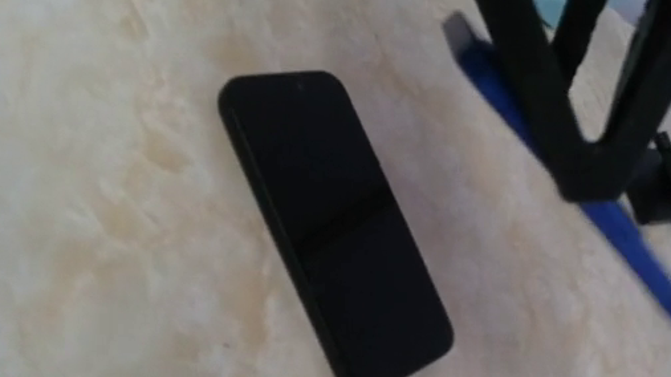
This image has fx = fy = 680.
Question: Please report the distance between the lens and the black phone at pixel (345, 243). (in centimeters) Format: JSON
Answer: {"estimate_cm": 29}

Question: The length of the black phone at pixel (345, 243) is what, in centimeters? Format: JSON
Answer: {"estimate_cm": 15}

